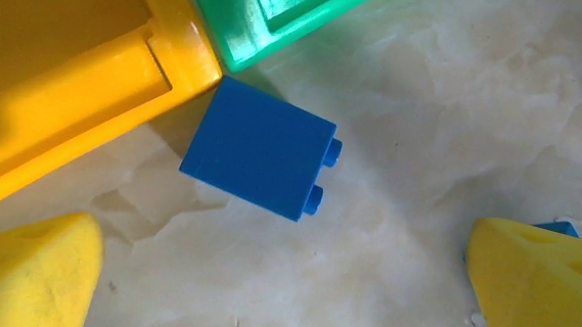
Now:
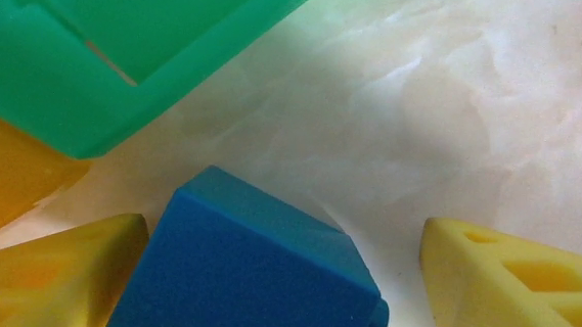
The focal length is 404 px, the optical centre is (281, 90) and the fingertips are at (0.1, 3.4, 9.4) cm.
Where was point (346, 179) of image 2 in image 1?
[349, 101]
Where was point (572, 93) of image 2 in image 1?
[481, 64]
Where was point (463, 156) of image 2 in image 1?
[419, 95]
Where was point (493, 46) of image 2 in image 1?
[437, 33]
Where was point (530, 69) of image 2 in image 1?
[457, 48]
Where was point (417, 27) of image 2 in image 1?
[395, 16]
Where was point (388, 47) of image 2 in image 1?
[377, 26]
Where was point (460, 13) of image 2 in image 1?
[421, 12]
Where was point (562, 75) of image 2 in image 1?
[475, 53]
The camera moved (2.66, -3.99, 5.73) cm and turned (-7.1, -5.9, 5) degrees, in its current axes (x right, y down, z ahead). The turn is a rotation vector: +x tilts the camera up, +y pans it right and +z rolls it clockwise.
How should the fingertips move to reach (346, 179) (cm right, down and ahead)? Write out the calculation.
In image 1: (349, 101)
Lens distortion: small
Corrected for the turn = (349, 101) rotated by (7.1, 5.9, -5) degrees = (392, 42)
Parallax in y = 42 − 179 = -137 px
Pixels from centre = 42 − 90 = -48 px
Depth = (focal length × move down − pixels from centre × move ahead) ÷ parallax = (404 × (-3.99) − (-48) × 5.73) ÷ (-137) = (-1611.96 − (-275.04)) ÷ (-137) = -1336.92 ÷ (-137) = 9.8 cm
Right of the camera = (x − centre x) × depth ÷ focal length = (346 − 281) × 9.8 ÷ 404 = 1.6 cm
Down from the camera = (y − centre y) × depth ÷ focal length = (179 − 90) × 9.8 ÷ 404 = 2.2 cm
Offset = (right, down, depth) − fingertips = (1.6, 2.2, 9.8) − (0.1, 3.4, 9.4) = (1.5, -1.2, 0.4) cm
Between the fingers? maybe
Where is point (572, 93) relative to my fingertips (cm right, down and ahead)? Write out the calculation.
In image 1: (481, 64)
Lens distortion: small
Corrected for the turn = (481, 64) rotated by (7.1, 5.9, -5) degrees = (535, -11)
Parallax in y = -11 − 93 = -104 px
Pixels from centre = -11 − 90 = -101 px
Depth = (focal length × move down − pixels from centre × move ahead) ÷ parallax = (404 × (-3.99) − (-101) × 5.73) ÷ (-104) = (-1611.96 − (-578.73)) ÷ (-104) = -1033.23 ÷ (-104) = 9.9 cm
Right of the camera = (x − centre x) × depth ÷ focal length = (572 − 281) × 9.9 ÷ 404 = 7.1 cm
Down from the camera = (y − centre y) × depth ÷ focal length = (93 − 90) × 9.9 ÷ 404 = 0.1 cm
Offset = (right, down, depth) − fingertips = (7.1, 0.1, 9.9) − (0.1, 3.4, 9.4) = (7.0, -3.3, 0.5) cm
Between the fingers? no
